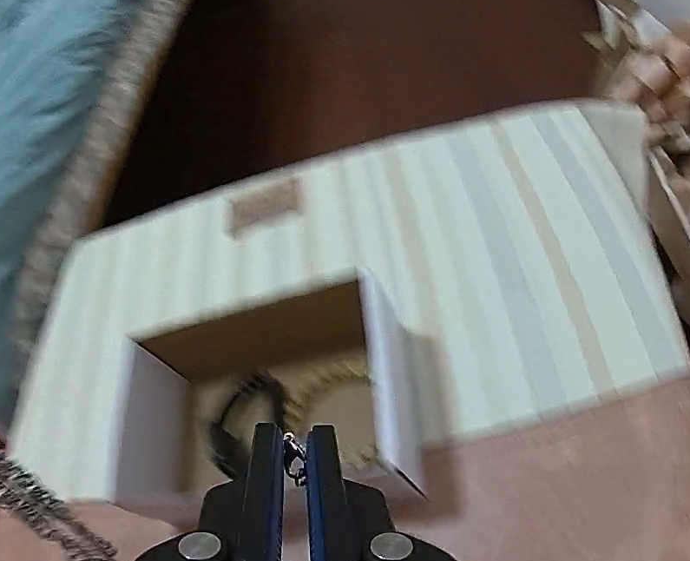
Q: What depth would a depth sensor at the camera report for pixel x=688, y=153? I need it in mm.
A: 644
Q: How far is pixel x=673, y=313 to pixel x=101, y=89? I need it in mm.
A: 885
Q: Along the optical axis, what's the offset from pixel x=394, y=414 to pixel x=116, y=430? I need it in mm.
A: 46
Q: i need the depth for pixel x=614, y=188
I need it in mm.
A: 364
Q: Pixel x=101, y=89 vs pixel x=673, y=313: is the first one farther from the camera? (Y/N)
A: Y
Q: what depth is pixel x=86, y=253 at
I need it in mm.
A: 560
